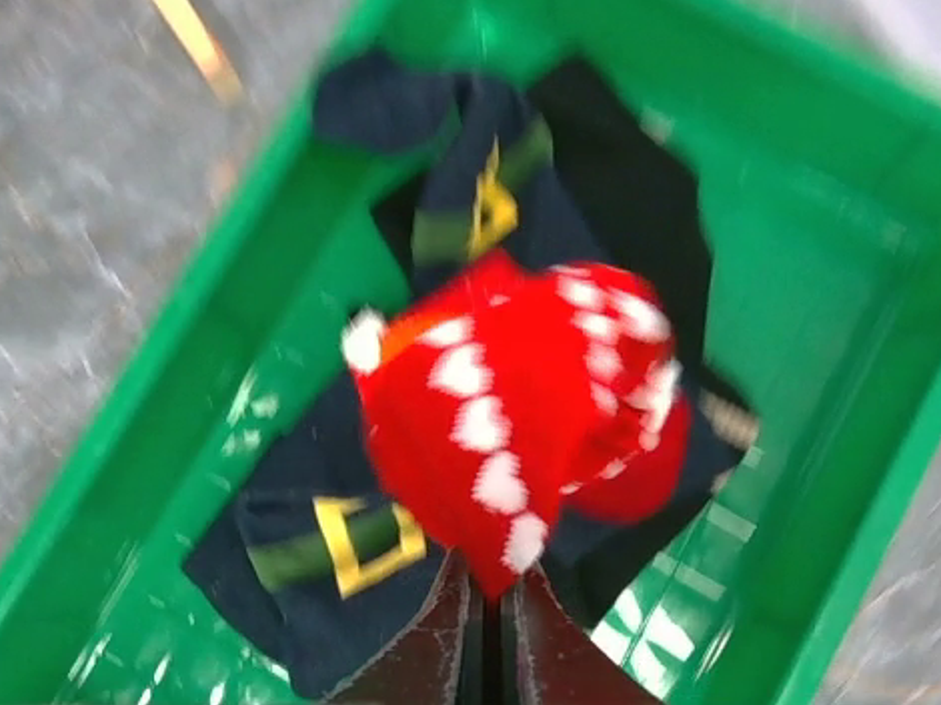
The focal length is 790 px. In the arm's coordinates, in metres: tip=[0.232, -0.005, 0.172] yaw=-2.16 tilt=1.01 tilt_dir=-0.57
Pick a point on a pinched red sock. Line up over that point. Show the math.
Pinched red sock: pixel (521, 405)
Where the gripper would land: (514, 569)
Offset right in the image ≈ 0.005 m
Offset up in the image ≈ 0.026 m
Image right, in the arm's axes = (cos(yaw), sin(yaw)) = (cos(-2.16), sin(-2.16)) = (-0.556, -0.831)
Image up, in the arm's axes = (-sin(yaw), cos(yaw)) = (0.831, -0.556)
Move = offset right × image right + offset up × image up = 0.005 × (-0.556, -0.831) + 0.026 × (0.831, -0.556) = (0.019, -0.019) m
Goal = tip + move = (0.232, -0.005) + (0.019, -0.019) = (0.251, -0.024) m
Length of the move = √(0.019² + (-0.019)²) = 0.027 m
Lined up before the move (within 0.02 m)? 0.027 ≥ 0.02, so no
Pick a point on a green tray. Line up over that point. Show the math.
Green tray: pixel (133, 479)
Where the gripper would land: (514, 569)
Offset right in the image ≈ -0.134 m
Offset up in the image ≈ 0.032 m
Image right, in the arm's axes = (cos(yaw), sin(yaw)) = (cos(-2.16), sin(-2.16)) = (-0.556, -0.831)
Image up, in the arm's axes = (-sin(yaw), cos(yaw)) = (0.831, -0.556)
Move = offset right × image right + offset up × image up = -0.134 × (-0.556, -0.831) + 0.032 × (0.831, -0.556) = (0.101, 0.094) m
Goal = tip + move = (0.232, -0.005) + (0.101, 0.094) = (0.333, 0.089) m
Length of the move = √(0.101² + 0.094²) = 0.138 m
Lined up before the move (within 0.02 m)? 0.138 ≥ 0.02, so no
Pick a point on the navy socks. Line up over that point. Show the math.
Navy socks: pixel (373, 557)
Where the gripper would land: (514, 569)
Offset right in the image ≈ -0.047 m
Offset up in the image ≈ 0.004 m
Image right, in the arm's axes = (cos(yaw), sin(yaw)) = (cos(-2.16), sin(-2.16)) = (-0.556, -0.831)
Image up, in the arm's axes = (-sin(yaw), cos(yaw)) = (0.831, -0.556)
Move = offset right × image right + offset up × image up = -0.047 × (-0.556, -0.831) + 0.004 × (0.831, -0.556) = (0.029, 0.037) m
Goal = tip + move = (0.232, -0.005) + (0.029, 0.037) = (0.261, 0.032) m
Length of the move = √(0.029² + 0.037²) = 0.047 m
Lined up before the move (within 0.02 m)? 0.047 ≥ 0.02, so no
